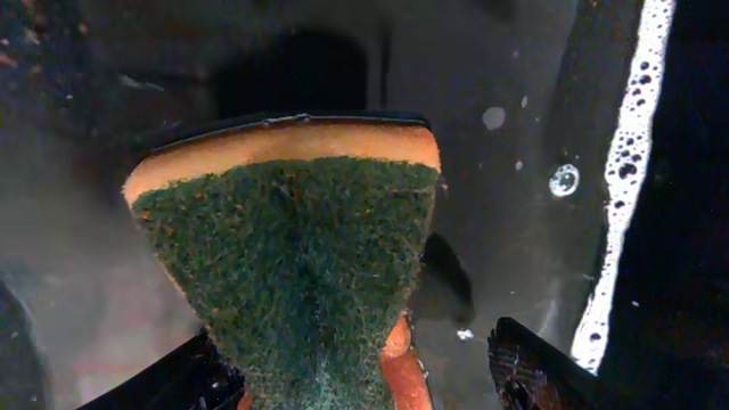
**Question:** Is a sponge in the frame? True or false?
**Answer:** true

